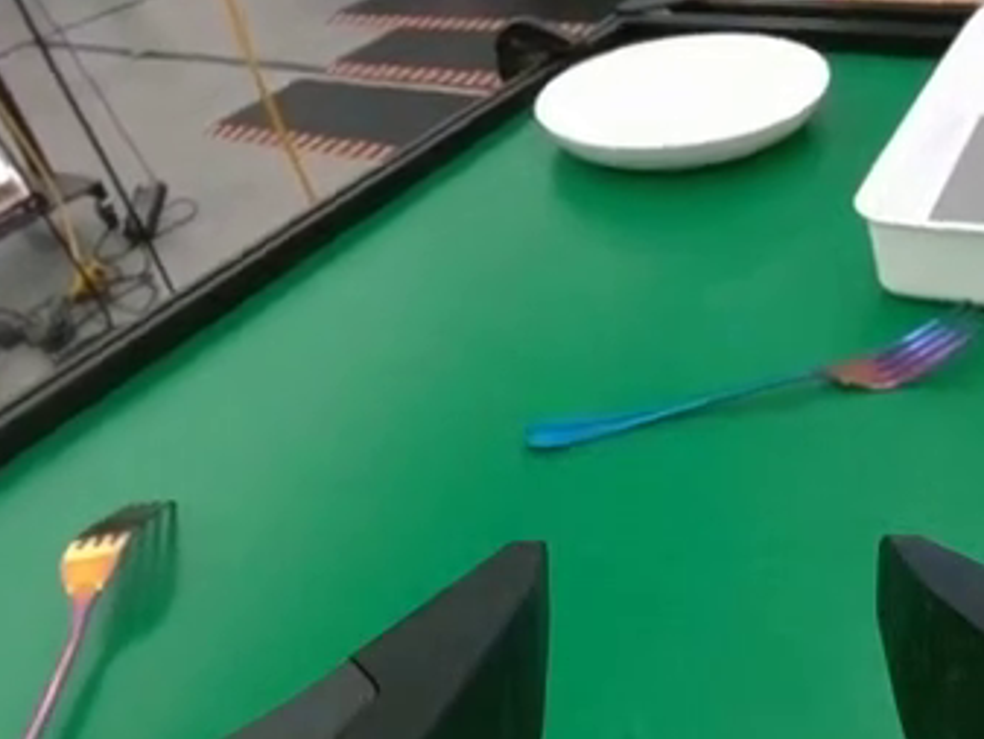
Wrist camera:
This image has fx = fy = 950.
<question>How far does the camera sit from the blue-handled fork at pixel (748, 389)? Answer in cm.</question>
<answer>around 42.1 cm</answer>
<question>left/right distance from the fingertips to the blue-handled fork at pixel (748, 389)
Answer in cm.</question>
<answer>right 4.4 cm</answer>
